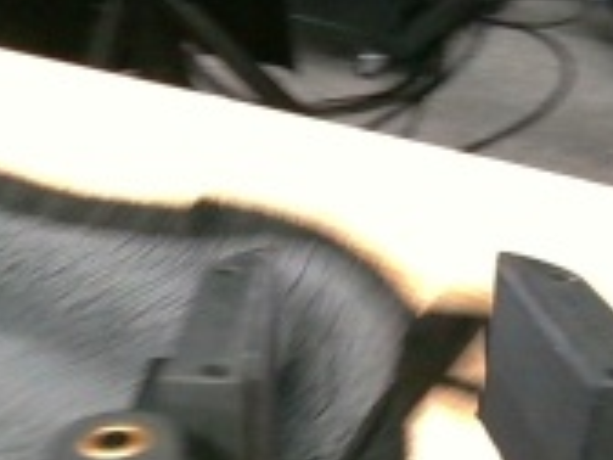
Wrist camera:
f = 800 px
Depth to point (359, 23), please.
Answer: 153.7 cm
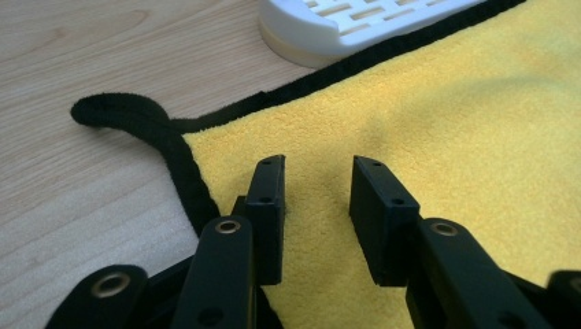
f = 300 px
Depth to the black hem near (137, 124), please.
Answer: 10.2 cm
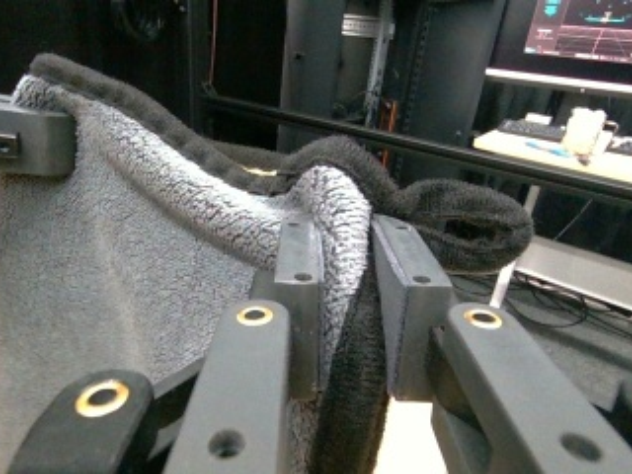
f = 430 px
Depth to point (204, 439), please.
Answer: 4.6 cm
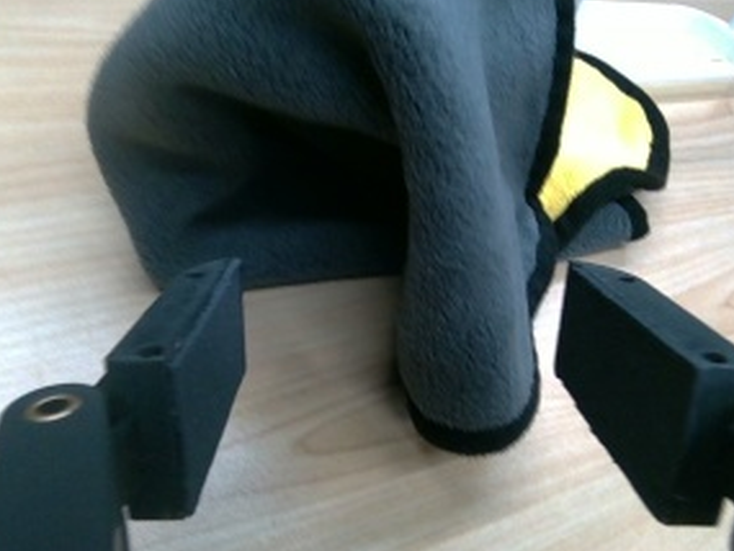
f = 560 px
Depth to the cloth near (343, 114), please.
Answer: 12.1 cm
